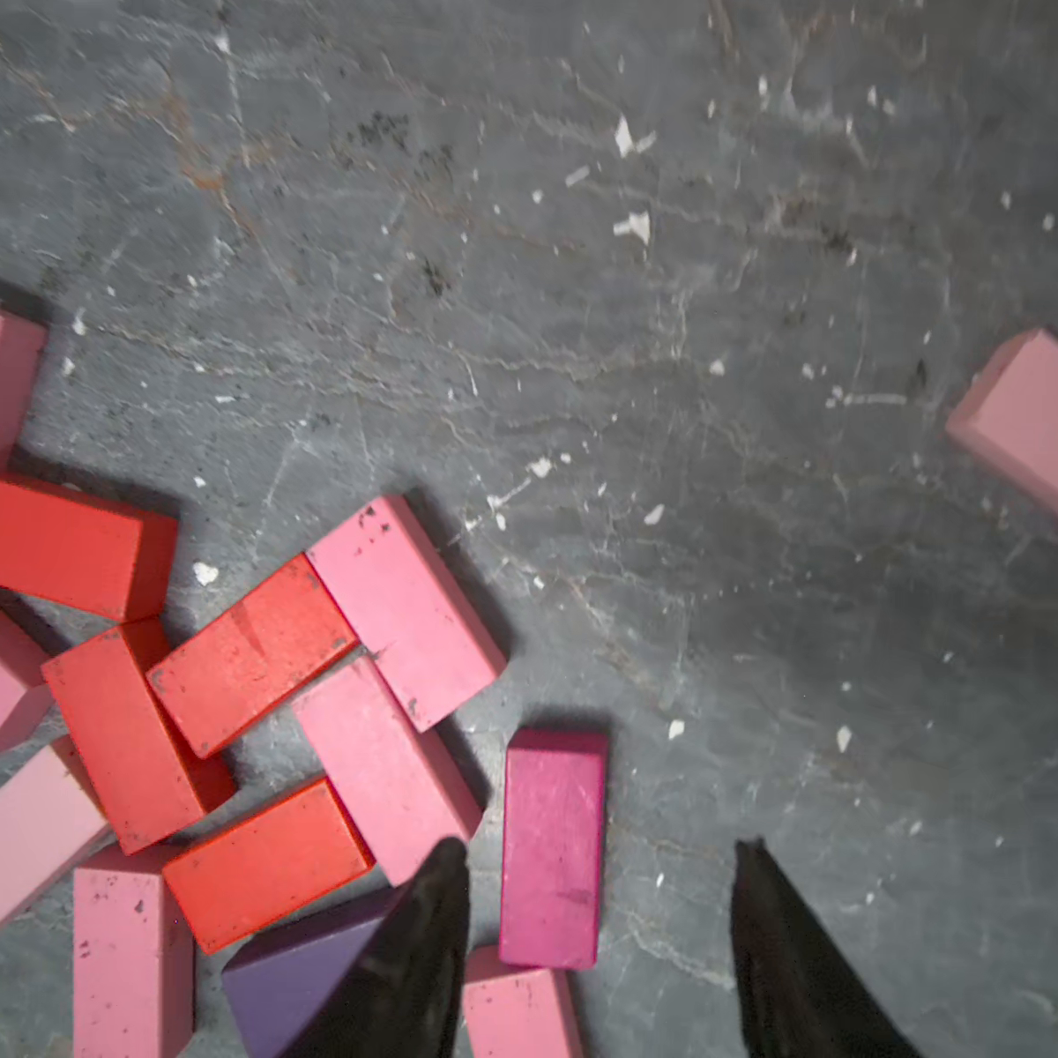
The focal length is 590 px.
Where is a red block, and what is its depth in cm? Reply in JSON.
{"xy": [159, 787], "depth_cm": 18.0}
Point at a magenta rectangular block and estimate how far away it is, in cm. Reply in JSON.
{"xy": [559, 762], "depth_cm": 17.1}
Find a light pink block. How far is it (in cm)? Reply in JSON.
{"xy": [1046, 420], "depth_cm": 15.9}
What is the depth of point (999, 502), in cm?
17.4
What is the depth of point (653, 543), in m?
0.182
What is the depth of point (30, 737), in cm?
19.8
